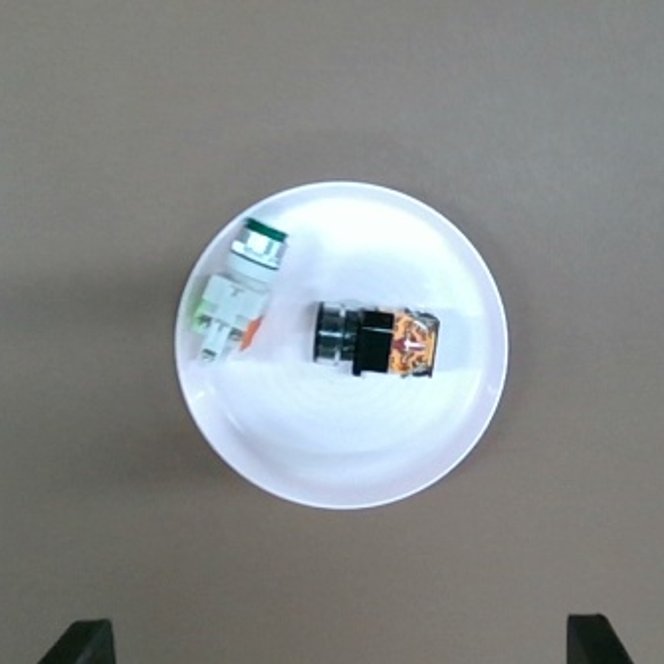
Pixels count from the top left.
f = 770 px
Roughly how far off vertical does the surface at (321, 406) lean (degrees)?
90 degrees.
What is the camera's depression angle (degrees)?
81 degrees.
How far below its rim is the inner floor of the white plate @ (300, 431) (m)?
0.016 m.
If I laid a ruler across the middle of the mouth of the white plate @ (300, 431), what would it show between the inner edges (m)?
0.173 m.
